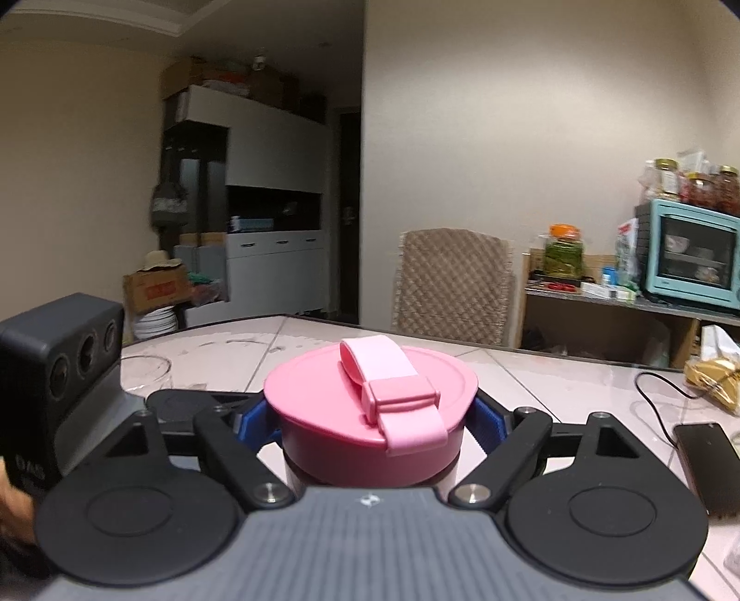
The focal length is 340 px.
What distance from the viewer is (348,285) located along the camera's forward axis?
11.218 feet

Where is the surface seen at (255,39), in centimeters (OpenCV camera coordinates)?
(-80.8, -190.2, 173.6)

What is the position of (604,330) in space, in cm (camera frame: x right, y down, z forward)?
(82.5, 6.5, 102.0)

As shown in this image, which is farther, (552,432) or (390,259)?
(390,259)

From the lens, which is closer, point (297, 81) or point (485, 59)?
point (485, 59)

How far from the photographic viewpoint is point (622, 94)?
853 millimetres

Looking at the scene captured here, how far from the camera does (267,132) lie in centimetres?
239.7

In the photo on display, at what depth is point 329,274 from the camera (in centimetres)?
344.2

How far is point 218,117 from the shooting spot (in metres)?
1.97

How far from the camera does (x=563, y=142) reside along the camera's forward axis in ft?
3.40

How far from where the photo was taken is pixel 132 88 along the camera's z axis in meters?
1.56

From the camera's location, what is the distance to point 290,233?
2.87m

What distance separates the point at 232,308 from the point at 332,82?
2.17 m

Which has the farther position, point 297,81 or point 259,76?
point 297,81

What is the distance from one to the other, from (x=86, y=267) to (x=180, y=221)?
0.77 m

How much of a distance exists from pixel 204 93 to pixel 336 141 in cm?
152.3

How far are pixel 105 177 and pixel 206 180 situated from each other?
0.82 metres
